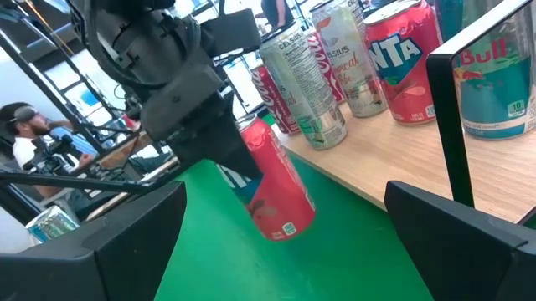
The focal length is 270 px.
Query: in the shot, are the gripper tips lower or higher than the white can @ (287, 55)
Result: Lower
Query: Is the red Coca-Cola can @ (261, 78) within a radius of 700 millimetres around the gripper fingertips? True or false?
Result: True
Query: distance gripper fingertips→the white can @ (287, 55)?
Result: About 224 millimetres
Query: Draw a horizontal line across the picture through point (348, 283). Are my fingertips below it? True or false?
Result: False
